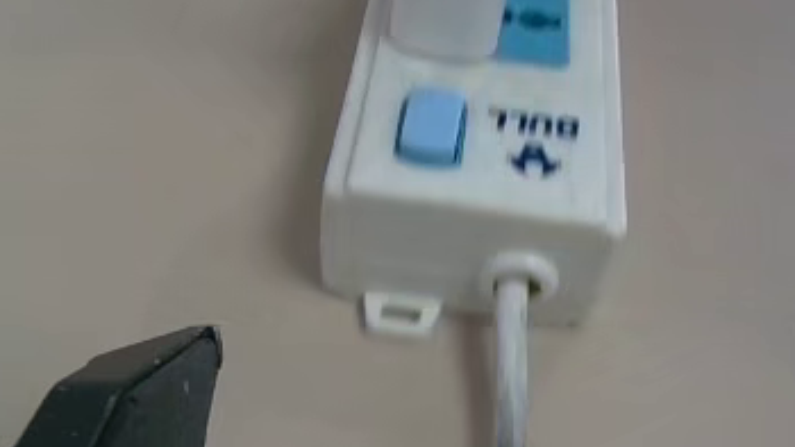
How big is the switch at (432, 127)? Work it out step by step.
True size ≈ 1.3 cm
Opposite edges: (397, 122), (465, 132)
Size in pixels = √((465 − 397)² + (132 − 122)²) = 69 px
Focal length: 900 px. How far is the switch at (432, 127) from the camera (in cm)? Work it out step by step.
Distance = focal length × true size / size in pixels = 900 × 1.3 / 69 = 17.0 cm
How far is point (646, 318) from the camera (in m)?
0.186
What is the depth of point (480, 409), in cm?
16.7
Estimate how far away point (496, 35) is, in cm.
18.5
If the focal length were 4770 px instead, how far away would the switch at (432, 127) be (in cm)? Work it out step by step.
Distance = focal length × true size / size in pixels = 4770 × 1.3 / 69 = 89.9 cm
